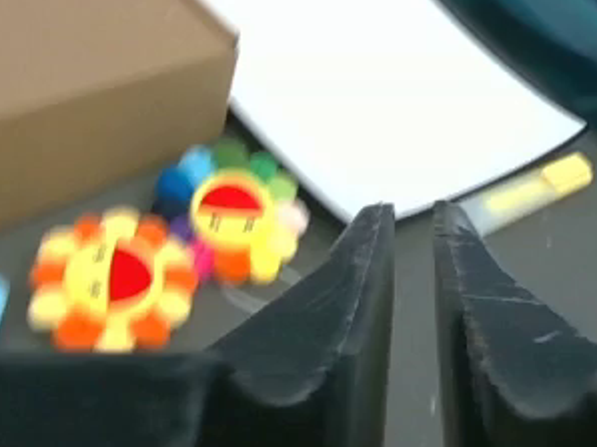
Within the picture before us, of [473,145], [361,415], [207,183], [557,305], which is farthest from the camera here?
[473,145]

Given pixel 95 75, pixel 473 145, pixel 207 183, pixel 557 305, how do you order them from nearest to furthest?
pixel 95 75 → pixel 207 183 → pixel 557 305 → pixel 473 145

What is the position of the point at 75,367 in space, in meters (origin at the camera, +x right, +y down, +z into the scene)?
(-0.010, 0.006, 0.037)

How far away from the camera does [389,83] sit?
48.8cm

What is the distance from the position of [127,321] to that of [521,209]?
0.24 m

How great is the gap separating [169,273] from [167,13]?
134mm

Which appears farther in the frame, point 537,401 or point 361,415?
point 361,415

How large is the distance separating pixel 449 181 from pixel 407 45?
128mm

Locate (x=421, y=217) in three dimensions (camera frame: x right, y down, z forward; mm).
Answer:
(70, -4, 438)

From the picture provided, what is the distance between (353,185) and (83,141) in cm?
13.6

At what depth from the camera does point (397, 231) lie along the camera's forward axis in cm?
42.6

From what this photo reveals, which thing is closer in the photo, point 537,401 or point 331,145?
point 537,401

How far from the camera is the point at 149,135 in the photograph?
1.277 ft

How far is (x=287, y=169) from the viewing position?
16.20 inches

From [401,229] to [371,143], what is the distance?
0.174 feet

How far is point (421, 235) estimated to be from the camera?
429 millimetres

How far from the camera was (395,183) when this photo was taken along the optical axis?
42.6cm

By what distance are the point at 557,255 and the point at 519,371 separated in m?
0.40

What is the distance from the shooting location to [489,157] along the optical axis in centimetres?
46.3

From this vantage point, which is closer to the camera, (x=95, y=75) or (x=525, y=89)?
(x=95, y=75)

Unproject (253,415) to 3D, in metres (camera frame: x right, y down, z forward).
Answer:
(-0.002, 0.010, 0.044)

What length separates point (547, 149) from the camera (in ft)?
1.57

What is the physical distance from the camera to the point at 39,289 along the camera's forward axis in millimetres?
337
